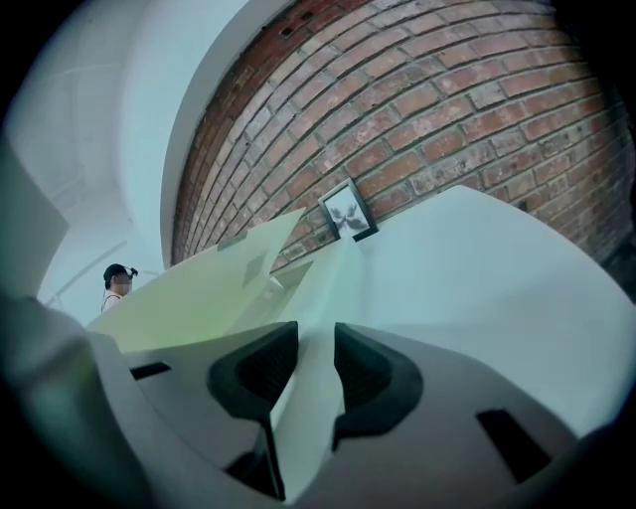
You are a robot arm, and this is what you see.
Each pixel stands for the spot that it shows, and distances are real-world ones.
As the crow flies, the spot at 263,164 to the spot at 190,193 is fifty-six centimetres.
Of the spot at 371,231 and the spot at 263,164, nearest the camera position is the spot at 371,231.
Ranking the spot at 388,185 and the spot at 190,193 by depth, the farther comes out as the spot at 190,193.
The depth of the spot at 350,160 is thirty-four centimetres.
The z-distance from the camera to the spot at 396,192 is thirty-four centimetres.
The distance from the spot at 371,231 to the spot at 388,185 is twelve centimetres.
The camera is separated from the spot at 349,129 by thirty centimetres.
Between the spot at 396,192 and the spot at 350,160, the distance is fourteen centimetres.
